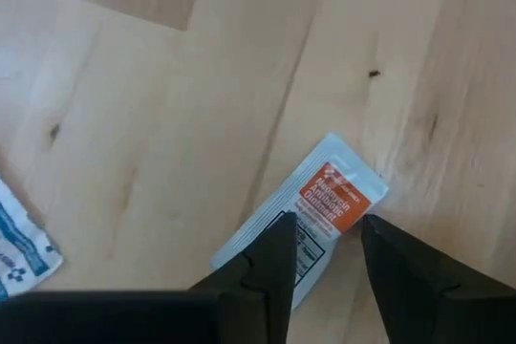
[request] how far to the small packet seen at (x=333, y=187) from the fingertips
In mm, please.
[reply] 20 millimetres
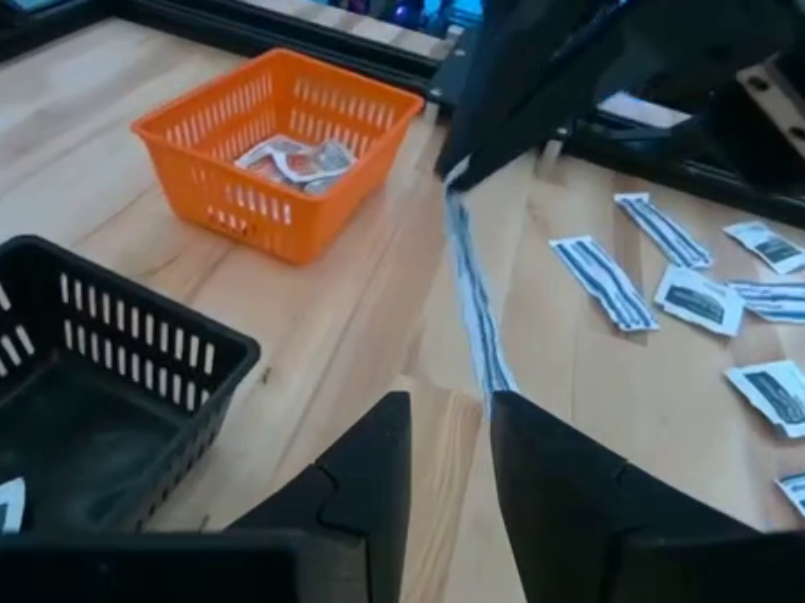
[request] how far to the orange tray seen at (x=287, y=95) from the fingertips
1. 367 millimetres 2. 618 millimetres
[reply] 1.
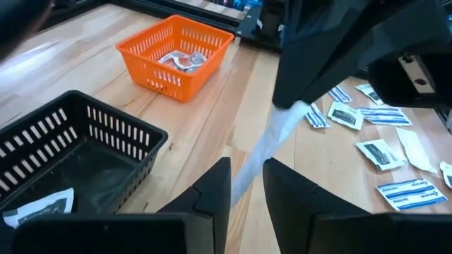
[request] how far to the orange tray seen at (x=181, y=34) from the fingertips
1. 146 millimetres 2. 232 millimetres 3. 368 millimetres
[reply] 3.
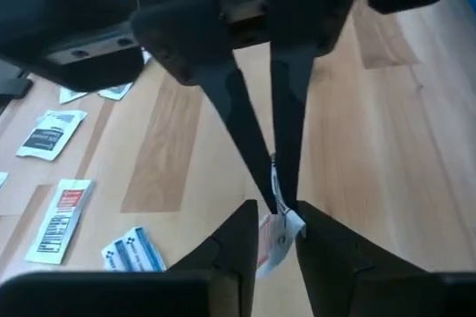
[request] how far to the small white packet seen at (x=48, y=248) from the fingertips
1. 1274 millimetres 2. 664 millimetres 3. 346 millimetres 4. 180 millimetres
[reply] 4.
